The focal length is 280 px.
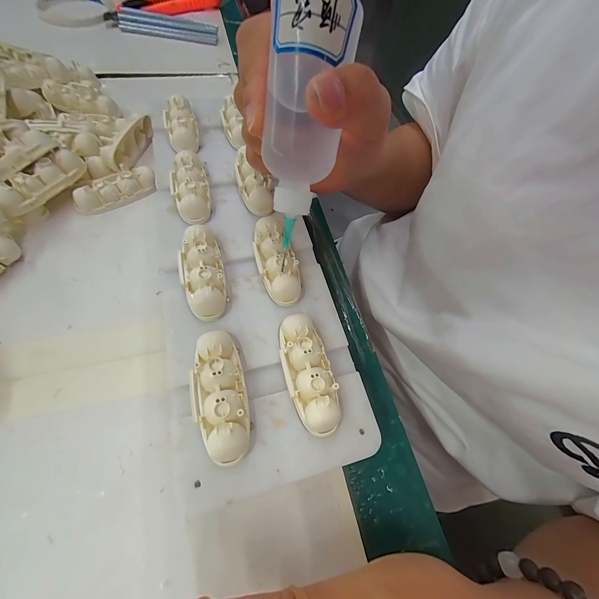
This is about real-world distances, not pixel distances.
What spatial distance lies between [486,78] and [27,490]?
13.67 inches

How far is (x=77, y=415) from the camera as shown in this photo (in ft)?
0.487

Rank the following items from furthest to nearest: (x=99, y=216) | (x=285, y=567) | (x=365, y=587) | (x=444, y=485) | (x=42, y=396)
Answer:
(x=444, y=485)
(x=99, y=216)
(x=42, y=396)
(x=285, y=567)
(x=365, y=587)

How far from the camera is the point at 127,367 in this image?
0.164 m

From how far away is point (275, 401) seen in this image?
14.4 centimetres

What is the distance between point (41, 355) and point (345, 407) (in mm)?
177

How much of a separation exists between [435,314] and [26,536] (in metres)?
0.254

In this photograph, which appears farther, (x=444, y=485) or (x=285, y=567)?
(x=444, y=485)

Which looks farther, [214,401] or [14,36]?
[14,36]

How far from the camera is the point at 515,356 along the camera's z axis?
0.481 ft

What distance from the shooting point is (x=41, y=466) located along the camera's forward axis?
137 mm

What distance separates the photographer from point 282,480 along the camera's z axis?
0.128 metres

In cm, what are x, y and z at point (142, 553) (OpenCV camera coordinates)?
(-7.2, 11.6, 12.6)

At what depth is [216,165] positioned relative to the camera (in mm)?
221

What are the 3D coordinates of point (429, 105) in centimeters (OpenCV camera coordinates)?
(12.1, -18.1, 25.6)

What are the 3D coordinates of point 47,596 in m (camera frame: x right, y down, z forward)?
(-0.106, 0.125, 0.116)

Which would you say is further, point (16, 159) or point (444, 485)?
point (444, 485)

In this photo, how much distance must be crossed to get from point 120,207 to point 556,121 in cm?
28.0

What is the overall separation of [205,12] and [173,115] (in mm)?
301

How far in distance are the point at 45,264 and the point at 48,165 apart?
7.0 centimetres

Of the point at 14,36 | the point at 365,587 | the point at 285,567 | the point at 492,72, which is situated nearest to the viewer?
the point at 365,587

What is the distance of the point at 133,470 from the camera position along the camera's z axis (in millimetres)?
140

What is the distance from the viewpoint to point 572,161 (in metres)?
0.133
